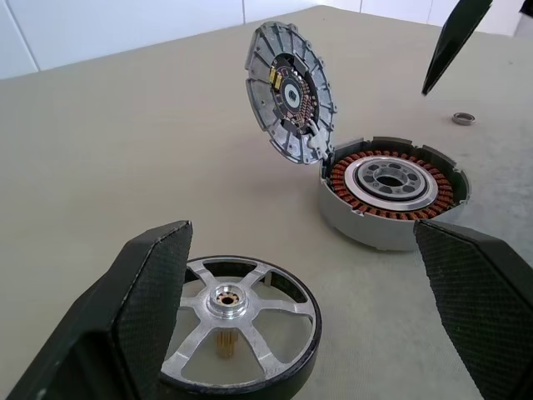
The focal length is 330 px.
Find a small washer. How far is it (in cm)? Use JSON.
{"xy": [463, 118], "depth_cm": 33.0}
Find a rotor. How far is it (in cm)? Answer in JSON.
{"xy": [237, 322], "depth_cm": 13.4}
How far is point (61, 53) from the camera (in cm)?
48.8
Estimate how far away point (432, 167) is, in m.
0.23
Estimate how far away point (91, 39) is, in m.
0.51
